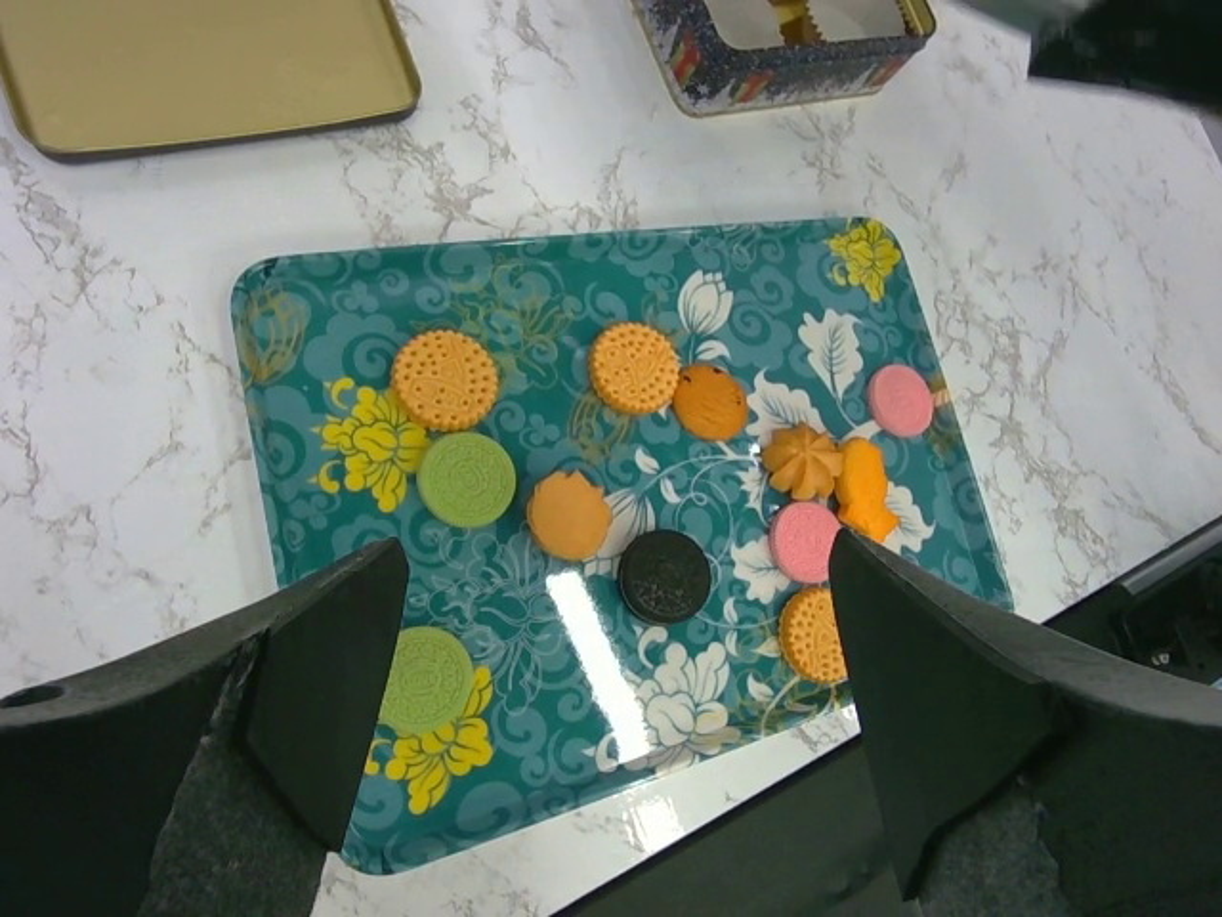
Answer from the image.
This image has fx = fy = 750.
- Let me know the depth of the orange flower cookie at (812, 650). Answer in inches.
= 14.9
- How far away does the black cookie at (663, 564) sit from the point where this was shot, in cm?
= 35.8
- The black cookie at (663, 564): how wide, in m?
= 0.046
